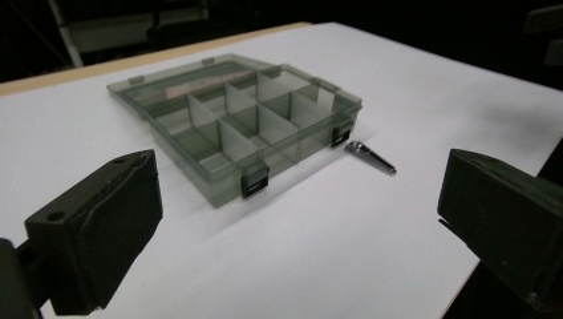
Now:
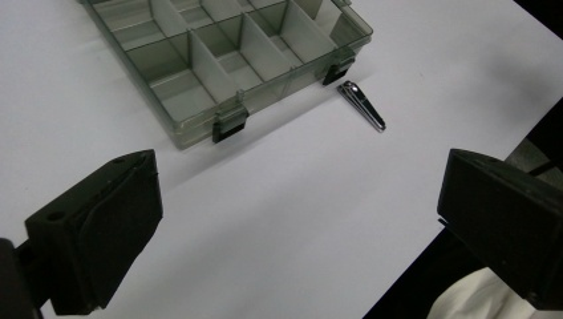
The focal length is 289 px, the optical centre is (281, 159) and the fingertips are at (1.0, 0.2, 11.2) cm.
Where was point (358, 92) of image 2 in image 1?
[363, 147]
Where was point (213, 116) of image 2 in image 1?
[239, 169]
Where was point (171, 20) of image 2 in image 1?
[204, 117]
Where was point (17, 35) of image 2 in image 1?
[99, 149]
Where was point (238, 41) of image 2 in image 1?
[256, 128]
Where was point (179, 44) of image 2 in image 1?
[211, 134]
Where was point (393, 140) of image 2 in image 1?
[406, 180]
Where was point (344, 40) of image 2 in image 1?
[339, 109]
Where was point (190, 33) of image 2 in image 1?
[218, 122]
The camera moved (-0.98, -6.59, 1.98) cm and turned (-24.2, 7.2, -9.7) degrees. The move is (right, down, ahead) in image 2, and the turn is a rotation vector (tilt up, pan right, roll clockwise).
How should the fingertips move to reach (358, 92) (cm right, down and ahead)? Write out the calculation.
In image 1: (363, 147)
Lens distortion: small
Without the rotation = (363, 147) rotated by (24.2, -7.2, 9.7) degrees = (343, 30)
Shift in y = 30 − 92 = -62 px
Pixels from centre = 30 − 159 = -129 px
Depth = (focal length × move down − pixels from centre × move ahead) / shift = (289 × (-6.59) − (-129) × 1.98) / (-62) = (-1904.51 − (-255.42)) / (-62) = -1649.09 / (-62) = 26.6 cm
Right of the camera = (x − centre x) × depth / focal length = (358 − 281) × 26.6 / 289 = 7.1 cm
Down from the camera = (y − centre y) × depth / focal length = (92 − 159) × 26.6 / 289 = -6.2 cm
From the fingertips = (right, down, depth) − fingertips = (7.1, -6.2, 26.6) − (1.0, 0.2, 11.2) = (6.1, -6.4, 15.4) cm
Between the fingers? no
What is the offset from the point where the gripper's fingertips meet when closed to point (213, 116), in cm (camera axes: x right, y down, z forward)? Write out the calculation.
In image 1: (239, 169)
Lens distortion: small
Without the rotation = (239, 169) rotated by (24.2, -7.2, 9.7) degrees = (205, 28)
Shift in y = 28 − 116 = -88 px
Pixels from centre = 28 − 159 = -131 px
Depth = (focal length × move down − pixels from centre × move ahead) / shift = (289 × (-6.59) − (-131) × 1.98) / (-88) = (-1904.51 − (-259.38)) / (-88) = -1645.13 / (-88) = 18.7 cm
Right of the camera = (x − centre x) × depth / focal length = (213 − 281) × 18.7 / 289 = -4.4 cm
Down from the camera = (y − centre y) × depth / focal length = (116 − 159) × 18.7 / 289 = -2.8 cm
From the fingertips = (right, down, depth) − fingertips = (-4.4, -2.8, 18.7) − (1.0, 0.2, 11.2) = (-5.4, -3.0, 7.5) cm
Between the fingers? no
